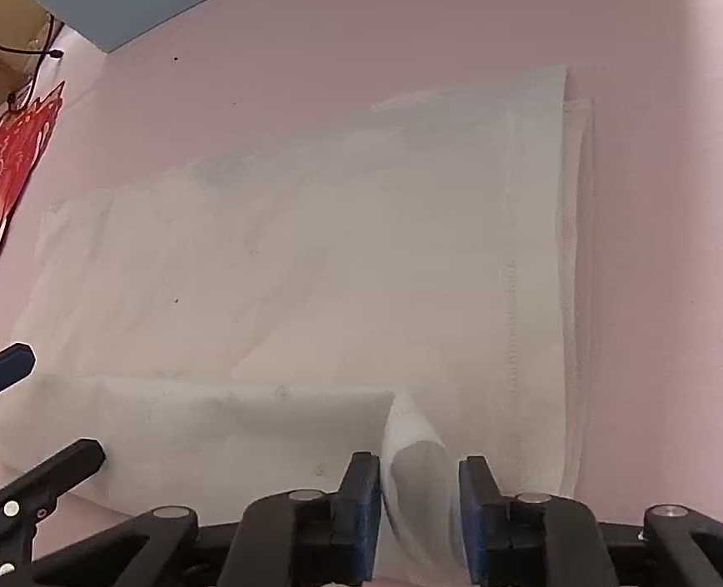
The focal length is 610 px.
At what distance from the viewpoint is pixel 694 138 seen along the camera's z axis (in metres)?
0.176

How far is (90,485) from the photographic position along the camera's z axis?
0.265 m

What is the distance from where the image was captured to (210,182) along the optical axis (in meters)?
0.314

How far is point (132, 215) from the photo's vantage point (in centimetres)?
34.8

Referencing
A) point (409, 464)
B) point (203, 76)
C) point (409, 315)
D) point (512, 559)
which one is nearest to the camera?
point (512, 559)

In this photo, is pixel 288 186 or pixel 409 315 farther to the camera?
pixel 288 186

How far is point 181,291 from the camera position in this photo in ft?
0.953

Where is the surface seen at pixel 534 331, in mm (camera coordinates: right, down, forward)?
(52, 11, 184)

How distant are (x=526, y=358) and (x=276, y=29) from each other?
258 mm

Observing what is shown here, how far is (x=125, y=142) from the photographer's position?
39.8 centimetres

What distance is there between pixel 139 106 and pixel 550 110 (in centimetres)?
30.8

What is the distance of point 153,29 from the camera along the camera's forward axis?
1.518 ft

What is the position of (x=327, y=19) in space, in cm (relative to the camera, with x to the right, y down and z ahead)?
(-2.1, -14.9, 31.6)

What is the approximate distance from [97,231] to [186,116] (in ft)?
0.295

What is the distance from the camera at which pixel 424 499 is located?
0.139 meters

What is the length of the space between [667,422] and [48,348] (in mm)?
341

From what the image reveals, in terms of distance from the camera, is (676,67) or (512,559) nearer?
(512,559)

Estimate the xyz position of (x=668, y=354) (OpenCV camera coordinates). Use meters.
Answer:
(0.085, 0.016, 0.157)

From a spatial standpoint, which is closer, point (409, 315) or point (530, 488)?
point (530, 488)

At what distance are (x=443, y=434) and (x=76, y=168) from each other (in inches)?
14.71

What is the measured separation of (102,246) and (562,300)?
11.07 inches

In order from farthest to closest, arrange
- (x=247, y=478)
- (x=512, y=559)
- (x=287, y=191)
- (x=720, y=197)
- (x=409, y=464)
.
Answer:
(x=287, y=191) → (x=247, y=478) → (x=720, y=197) → (x=409, y=464) → (x=512, y=559)

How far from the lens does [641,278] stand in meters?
0.170
